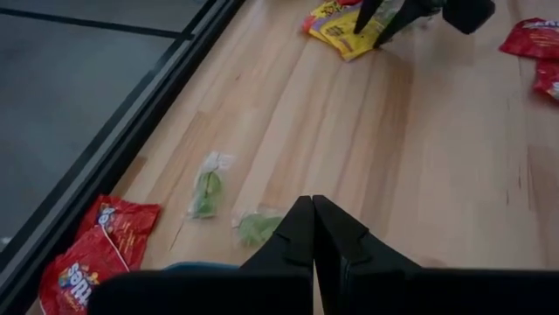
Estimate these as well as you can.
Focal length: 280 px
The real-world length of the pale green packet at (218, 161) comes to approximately 2.7 inches.
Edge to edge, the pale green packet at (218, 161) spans 1.1 inches.
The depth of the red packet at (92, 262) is 9.4 inches.
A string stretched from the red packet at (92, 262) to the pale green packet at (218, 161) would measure 5.5 inches.
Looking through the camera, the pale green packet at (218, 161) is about 11.4 inches away.
